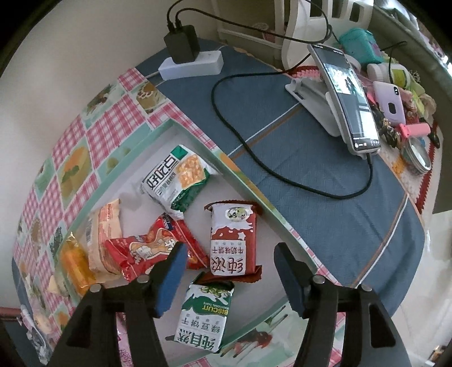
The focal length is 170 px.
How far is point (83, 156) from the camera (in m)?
0.241
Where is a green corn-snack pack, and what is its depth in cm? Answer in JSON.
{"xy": [178, 177], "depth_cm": 16.6}
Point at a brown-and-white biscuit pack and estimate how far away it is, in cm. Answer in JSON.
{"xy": [232, 240], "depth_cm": 14.7}
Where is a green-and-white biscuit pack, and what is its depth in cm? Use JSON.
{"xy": [204, 316], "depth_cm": 12.3}
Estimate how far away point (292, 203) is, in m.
0.177
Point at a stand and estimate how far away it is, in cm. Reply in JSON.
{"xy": [317, 104], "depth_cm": 19.9}
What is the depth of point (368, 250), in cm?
15.0
